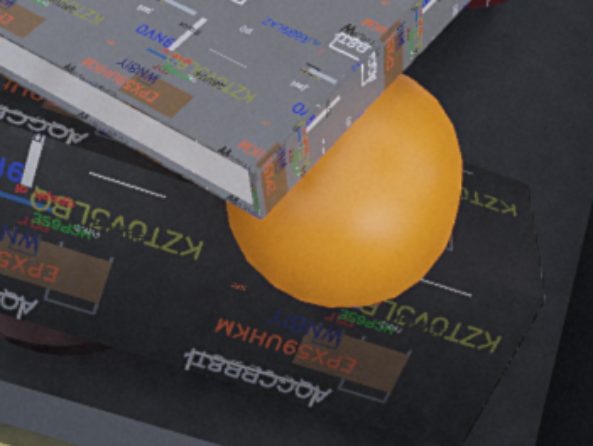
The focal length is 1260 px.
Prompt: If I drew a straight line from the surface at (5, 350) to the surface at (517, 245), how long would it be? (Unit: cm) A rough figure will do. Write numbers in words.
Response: Twenty centimetres

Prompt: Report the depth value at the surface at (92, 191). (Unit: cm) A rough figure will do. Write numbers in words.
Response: Thirty-nine centimetres

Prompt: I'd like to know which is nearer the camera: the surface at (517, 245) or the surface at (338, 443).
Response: The surface at (517, 245)

